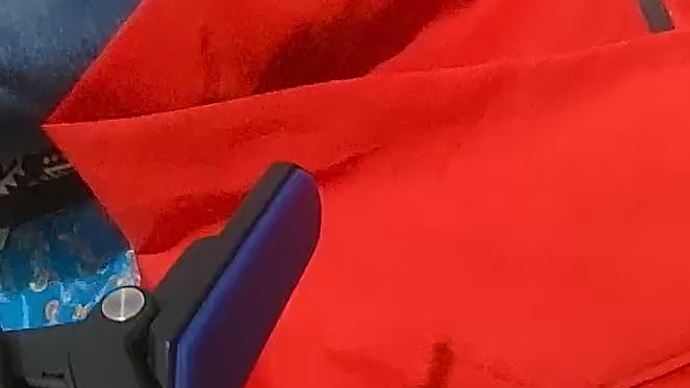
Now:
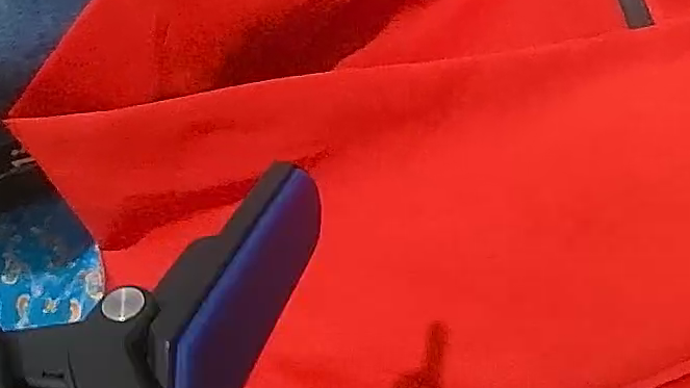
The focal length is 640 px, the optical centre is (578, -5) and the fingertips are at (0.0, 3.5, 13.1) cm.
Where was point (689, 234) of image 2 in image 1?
out of view
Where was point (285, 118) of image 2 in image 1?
[328, 120]
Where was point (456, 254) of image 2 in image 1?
[490, 247]
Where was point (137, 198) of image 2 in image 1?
[179, 200]
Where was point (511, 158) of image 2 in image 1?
[544, 155]
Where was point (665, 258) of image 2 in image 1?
[687, 246]
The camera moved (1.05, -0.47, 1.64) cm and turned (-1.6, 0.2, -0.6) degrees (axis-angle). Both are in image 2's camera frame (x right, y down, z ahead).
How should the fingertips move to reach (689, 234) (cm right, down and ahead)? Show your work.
Same point in image 1: out of view, so can't triangulate
Estimated depth ≈ 19.2 cm
Right of the camera ≈ 3.5 cm
Down from the camera ≈ 7.6 cm
From the fingertips = (right, down, depth) - fingertips = (3.5, 7.6, 19.2) - (0.0, 3.5, 13.1) = (3.5, 4.1, 6.1) cm
Would closing now pinch that exact spot? no
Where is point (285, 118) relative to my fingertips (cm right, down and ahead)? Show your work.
Same point in image 1: (328, 120)
Lens distortion: too large to triangulate
Estimated depth ≈ 22.9 cm
Right of the camera ≈ -11.5 cm
Down from the camera ≈ 4.8 cm
From the fingertips = (right, down, depth) - fingertips = (-11.5, 4.8, 22.9) - (0.0, 3.5, 13.1) = (-11.5, 1.3, 9.8) cm
Would closing now pinch that exact spot? no
